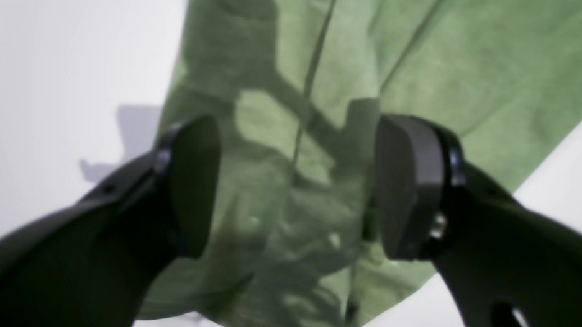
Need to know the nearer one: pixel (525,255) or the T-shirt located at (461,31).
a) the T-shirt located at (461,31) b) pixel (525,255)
b
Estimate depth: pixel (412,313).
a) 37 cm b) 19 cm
b
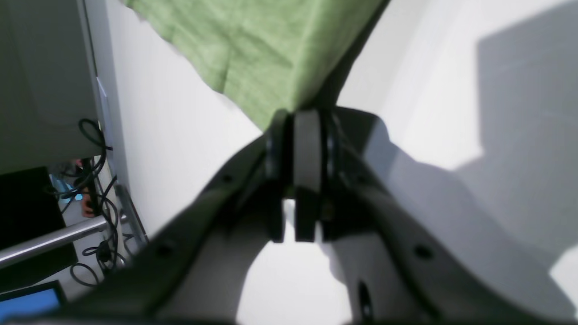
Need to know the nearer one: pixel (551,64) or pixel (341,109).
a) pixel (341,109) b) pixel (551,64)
b
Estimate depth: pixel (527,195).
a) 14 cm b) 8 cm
b
